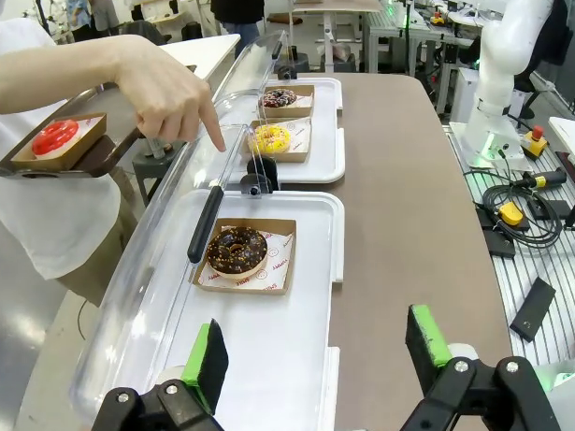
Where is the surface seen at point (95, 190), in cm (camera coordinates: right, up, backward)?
(-39.5, 5.4, -62.2)

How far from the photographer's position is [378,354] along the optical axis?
413mm

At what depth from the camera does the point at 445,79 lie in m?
2.08

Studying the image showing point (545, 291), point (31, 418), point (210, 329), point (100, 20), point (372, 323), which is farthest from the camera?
point (100, 20)

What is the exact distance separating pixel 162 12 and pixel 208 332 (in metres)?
4.29

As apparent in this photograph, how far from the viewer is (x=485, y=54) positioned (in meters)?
0.71

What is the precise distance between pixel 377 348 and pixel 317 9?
78.15 inches

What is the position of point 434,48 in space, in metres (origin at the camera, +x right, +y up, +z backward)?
(1.121, 1.281, -2.203)

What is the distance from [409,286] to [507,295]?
0.31 metres

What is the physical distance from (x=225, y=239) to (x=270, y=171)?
0.15 meters

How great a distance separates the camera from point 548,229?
0.68 metres

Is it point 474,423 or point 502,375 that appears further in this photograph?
point 474,423

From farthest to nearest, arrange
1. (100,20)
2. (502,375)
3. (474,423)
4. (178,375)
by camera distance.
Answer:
(100,20) → (474,423) → (178,375) → (502,375)

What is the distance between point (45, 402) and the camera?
3.590 feet

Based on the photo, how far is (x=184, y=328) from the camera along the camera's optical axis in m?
0.45

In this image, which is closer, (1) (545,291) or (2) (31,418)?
(1) (545,291)

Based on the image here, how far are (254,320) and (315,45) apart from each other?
3.50 m

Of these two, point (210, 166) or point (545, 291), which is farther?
point (545, 291)

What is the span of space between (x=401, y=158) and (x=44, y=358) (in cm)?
174.9

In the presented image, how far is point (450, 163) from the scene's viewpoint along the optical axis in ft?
2.20

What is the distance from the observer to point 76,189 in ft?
1.85

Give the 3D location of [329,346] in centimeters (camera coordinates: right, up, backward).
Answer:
(5.6, -17.4, -42.7)

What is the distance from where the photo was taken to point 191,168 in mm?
413
